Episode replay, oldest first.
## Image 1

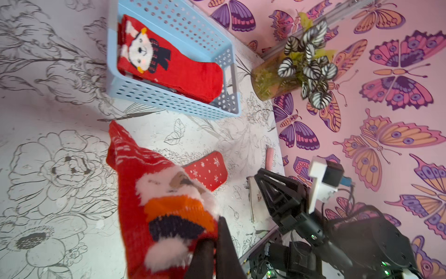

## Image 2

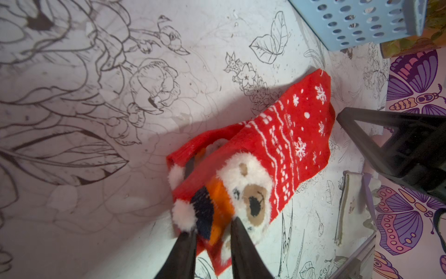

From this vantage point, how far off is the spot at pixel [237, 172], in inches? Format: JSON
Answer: {"answer_in": 3.5}
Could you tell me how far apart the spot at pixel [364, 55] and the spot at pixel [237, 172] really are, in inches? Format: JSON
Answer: {"answer_in": 17.1}
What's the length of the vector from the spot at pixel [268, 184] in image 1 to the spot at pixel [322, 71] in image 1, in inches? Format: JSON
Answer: {"answer_in": 14.1}
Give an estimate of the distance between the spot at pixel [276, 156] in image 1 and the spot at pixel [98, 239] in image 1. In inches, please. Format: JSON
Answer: {"answer_in": 24.9}
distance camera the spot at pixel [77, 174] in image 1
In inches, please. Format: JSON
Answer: {"answer_in": 8.7}
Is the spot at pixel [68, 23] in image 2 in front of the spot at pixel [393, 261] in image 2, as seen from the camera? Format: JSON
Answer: {"answer": true}
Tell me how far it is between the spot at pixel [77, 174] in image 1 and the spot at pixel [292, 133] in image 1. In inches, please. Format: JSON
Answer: {"answer_in": 29.9}
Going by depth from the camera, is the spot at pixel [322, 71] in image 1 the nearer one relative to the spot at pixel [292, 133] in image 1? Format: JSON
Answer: {"answer": true}
